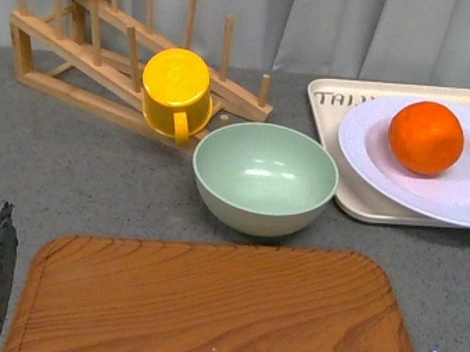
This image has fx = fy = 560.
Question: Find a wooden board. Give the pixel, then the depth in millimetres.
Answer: (207, 345), 407 millimetres

